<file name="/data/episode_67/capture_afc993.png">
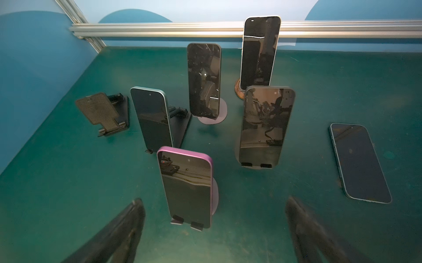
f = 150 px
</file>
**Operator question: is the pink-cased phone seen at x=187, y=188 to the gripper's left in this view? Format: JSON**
{"value": true}

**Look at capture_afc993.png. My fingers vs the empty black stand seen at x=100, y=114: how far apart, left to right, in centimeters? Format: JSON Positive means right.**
{"right_cm": -26.7}

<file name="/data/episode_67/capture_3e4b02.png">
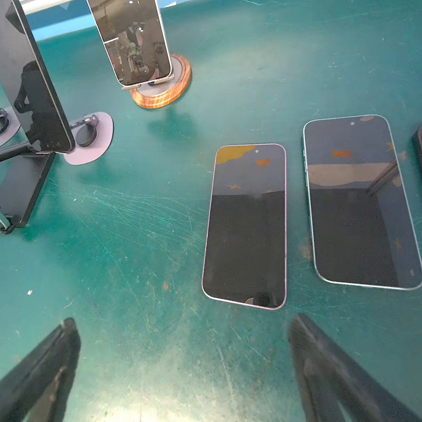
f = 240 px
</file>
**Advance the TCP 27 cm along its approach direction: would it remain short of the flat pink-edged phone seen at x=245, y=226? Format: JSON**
{"value": false}

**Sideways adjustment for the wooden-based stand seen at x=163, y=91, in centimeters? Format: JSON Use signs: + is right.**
{"right_cm": -1.7}

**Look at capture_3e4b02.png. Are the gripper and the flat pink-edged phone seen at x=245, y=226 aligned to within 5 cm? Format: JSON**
{"value": false}

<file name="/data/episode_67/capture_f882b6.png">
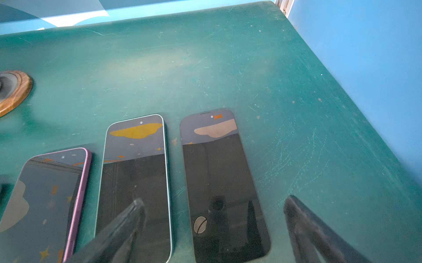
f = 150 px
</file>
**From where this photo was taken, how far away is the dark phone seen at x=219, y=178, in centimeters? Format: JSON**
{"value_cm": 16.2}

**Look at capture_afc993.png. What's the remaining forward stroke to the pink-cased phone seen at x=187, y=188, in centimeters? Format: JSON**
{"value_cm": 8.0}

